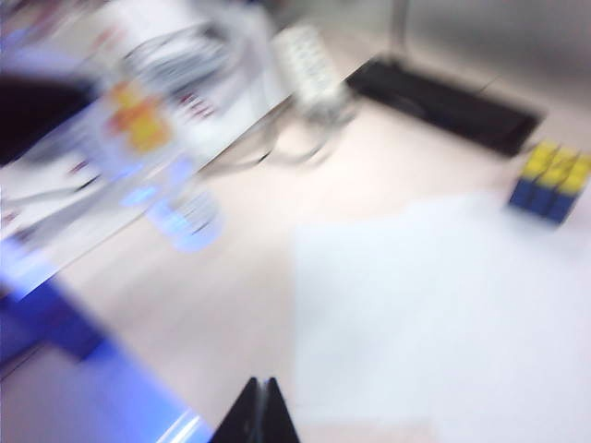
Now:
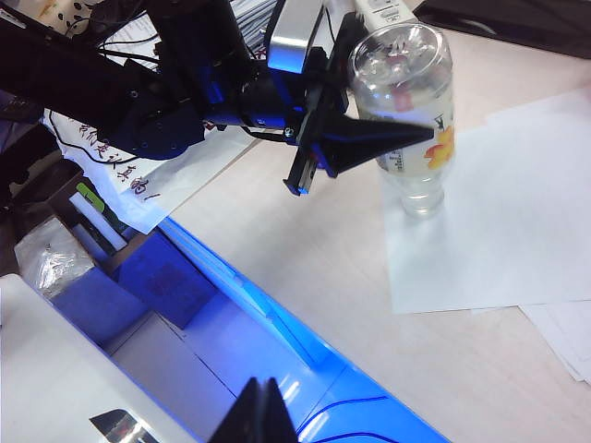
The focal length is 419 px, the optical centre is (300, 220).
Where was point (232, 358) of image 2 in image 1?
[131, 399]
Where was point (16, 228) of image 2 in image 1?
out of view
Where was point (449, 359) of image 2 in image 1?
out of view
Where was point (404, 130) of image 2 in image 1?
moved
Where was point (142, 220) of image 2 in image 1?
[24, 275]
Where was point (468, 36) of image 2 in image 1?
[397, 114]
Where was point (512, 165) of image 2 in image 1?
[425, 260]
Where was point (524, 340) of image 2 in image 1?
out of view
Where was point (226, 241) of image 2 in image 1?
[119, 313]
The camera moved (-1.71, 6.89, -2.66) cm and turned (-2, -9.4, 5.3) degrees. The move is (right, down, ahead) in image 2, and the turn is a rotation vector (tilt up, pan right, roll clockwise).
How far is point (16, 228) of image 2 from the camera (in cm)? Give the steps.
In image 1: out of view, so can't triangulate
Estimated depth ≈ 161.4 cm
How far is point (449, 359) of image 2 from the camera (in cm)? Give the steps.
In image 1: out of view, so can't triangulate
Estimated depth ≈ 34.9 cm
